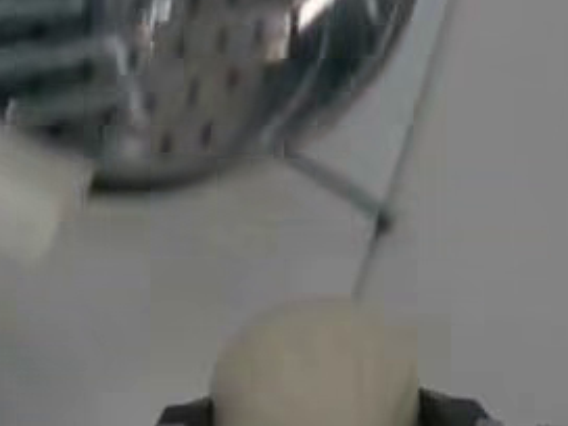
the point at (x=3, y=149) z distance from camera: 0.261 meters
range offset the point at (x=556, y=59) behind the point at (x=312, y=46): 0.193 meters
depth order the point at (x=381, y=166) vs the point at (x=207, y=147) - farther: The point at (x=381, y=166)
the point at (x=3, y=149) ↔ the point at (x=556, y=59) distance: 0.461 meters
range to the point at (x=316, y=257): 0.557 meters
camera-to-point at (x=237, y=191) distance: 0.530 meters
